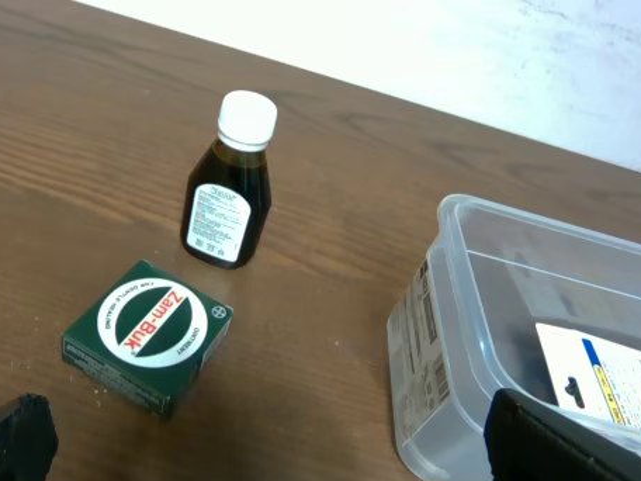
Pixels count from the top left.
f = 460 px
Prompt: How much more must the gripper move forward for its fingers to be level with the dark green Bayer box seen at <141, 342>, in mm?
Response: 115 millimetres

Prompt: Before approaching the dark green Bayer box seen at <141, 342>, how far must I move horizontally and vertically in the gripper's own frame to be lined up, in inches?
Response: left: 2.3 inches and down: 2.7 inches

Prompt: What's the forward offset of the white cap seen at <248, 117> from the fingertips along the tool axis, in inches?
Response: 7.0 inches

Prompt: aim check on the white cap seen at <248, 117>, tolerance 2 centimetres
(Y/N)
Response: N

